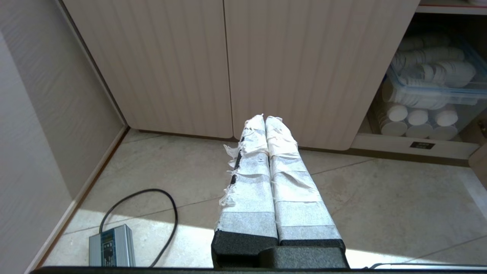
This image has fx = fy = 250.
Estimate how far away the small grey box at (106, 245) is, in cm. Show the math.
Physical size ≈ 12.2 cm
Opposite edges: (89, 245), (132, 245)
Size in the image = 132 − 89 = 43 px
Depth = focal length × physical size ÷ size in the image = 250 × 12.2 ÷ 43 = 70.9 cm
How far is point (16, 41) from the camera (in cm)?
59.8
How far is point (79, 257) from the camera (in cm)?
73.2
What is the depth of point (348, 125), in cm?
81.5
